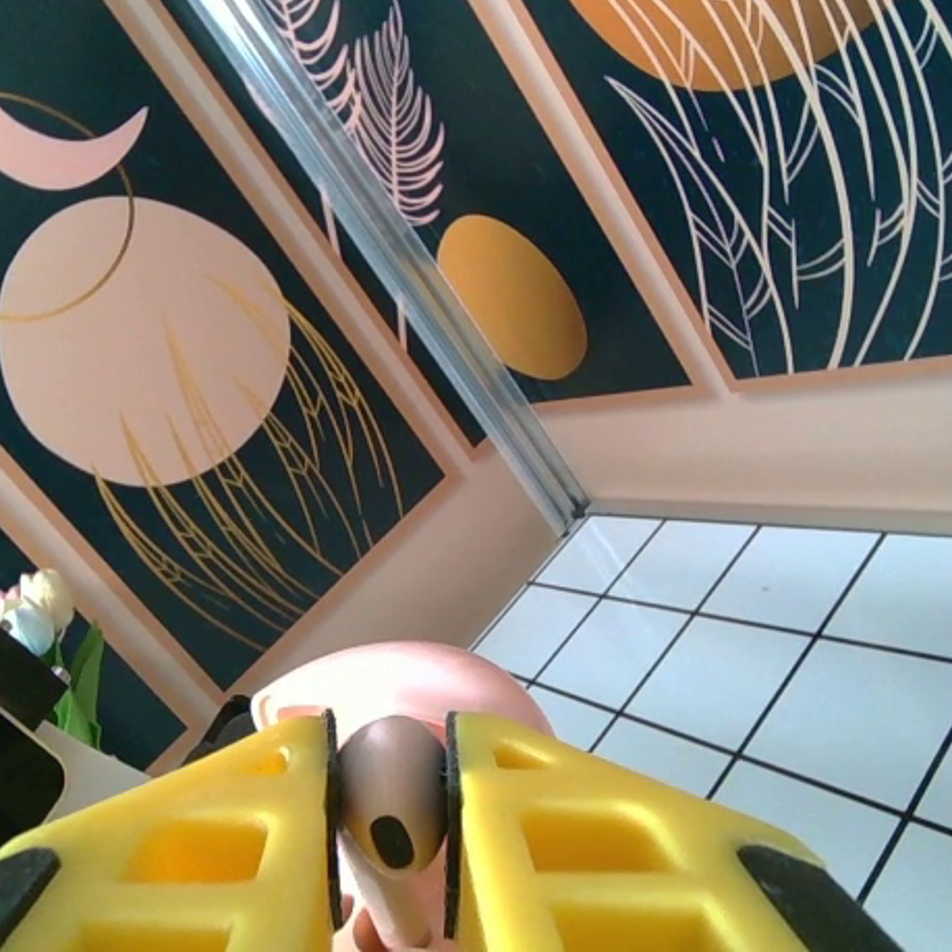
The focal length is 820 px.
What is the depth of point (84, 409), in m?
0.691
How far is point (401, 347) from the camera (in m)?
0.827
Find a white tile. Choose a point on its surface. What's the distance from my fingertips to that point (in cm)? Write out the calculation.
Where the fingertips would meet: at (395, 765), depth ≈ 9.3 cm
White tile: at (859, 722), depth ≈ 45.8 cm
Forward = object depth - fingertip depth = 45.8 - 9.3 = 36.5 cm
Right of the fingertips ≈ 27.1 cm
Down from the fingertips ≈ 11.2 cm
Straight-line distance = sqrt(forward^2 + right^2 + down^2) = sqrt(36.5^2 + 27.1^2 + 11.2^2) = 46.8 cm
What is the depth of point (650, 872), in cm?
6.6
